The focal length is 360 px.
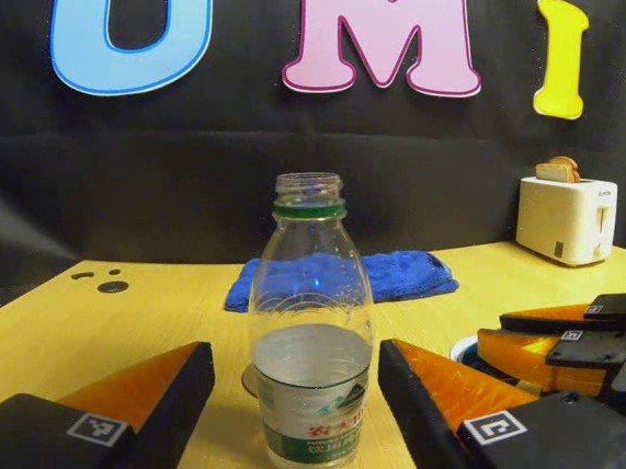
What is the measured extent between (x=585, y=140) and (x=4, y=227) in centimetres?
126.4

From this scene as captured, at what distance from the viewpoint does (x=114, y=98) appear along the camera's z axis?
0.450 meters

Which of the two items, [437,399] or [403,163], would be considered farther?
[403,163]

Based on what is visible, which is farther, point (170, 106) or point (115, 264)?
point (115, 264)

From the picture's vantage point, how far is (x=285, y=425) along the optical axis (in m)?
0.161

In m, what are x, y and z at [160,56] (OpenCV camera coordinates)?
(-0.225, -0.291, 0.425)

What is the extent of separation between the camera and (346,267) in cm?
15.2

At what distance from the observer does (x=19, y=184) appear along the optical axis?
48.2 cm

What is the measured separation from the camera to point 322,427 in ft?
0.515

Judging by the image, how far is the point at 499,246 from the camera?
661 millimetres

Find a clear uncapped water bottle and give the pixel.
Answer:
(311, 377)

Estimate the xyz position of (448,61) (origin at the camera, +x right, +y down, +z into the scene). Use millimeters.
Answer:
(234, -316, 496)

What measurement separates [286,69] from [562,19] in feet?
2.094

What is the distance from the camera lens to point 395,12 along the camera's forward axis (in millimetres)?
449

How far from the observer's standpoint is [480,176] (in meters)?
0.605

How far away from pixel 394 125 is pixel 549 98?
0.374 m

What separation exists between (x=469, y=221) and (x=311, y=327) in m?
0.582

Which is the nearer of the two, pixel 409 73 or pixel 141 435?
pixel 141 435
